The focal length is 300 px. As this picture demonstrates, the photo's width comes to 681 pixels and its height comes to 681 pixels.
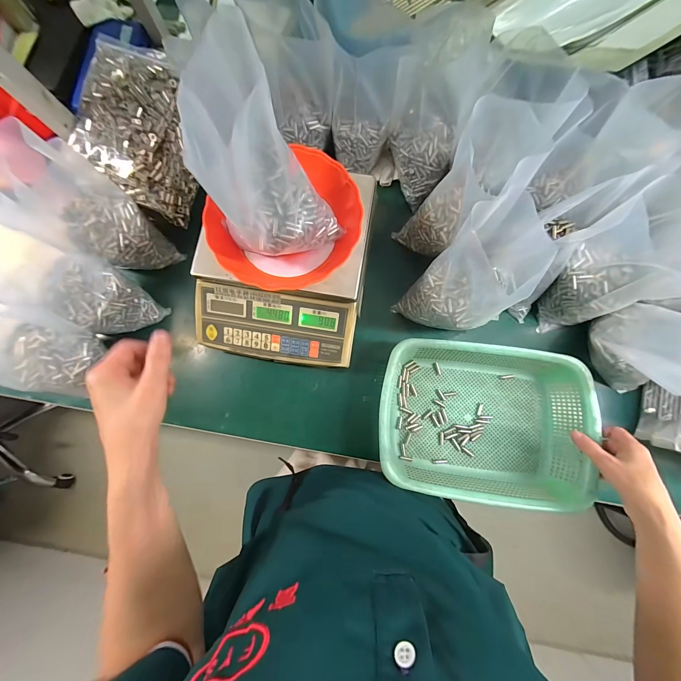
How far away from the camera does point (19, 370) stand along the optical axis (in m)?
0.430

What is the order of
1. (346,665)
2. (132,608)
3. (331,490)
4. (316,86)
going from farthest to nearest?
1. (316,86)
2. (331,490)
3. (132,608)
4. (346,665)

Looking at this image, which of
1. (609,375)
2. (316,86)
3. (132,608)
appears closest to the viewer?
(132,608)

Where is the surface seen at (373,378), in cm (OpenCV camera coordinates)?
(5.8, 6.6, 51.9)

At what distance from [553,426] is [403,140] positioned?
0.528 meters

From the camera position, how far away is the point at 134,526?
9.79 inches

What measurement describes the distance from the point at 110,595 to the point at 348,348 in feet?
1.203

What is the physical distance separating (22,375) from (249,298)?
336 mm

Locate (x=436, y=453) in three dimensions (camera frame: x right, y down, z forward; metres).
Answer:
(0.156, 0.184, 0.491)

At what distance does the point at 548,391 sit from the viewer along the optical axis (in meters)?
0.490

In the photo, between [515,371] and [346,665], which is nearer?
[346,665]

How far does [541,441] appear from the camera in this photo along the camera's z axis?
48.9 cm

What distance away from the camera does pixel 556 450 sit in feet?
1.527

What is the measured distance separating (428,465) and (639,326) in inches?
15.46

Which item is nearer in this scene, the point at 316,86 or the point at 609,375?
the point at 316,86

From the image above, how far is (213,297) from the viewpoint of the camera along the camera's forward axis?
47.2cm

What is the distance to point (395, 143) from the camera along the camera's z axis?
1.675 ft

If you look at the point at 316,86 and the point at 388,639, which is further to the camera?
the point at 316,86

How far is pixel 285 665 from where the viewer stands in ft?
0.474

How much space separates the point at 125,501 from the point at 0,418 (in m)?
1.472

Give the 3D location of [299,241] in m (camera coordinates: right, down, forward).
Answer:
(-0.051, -0.125, 0.379)

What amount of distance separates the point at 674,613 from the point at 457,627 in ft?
0.966

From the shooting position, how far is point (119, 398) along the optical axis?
0.820ft
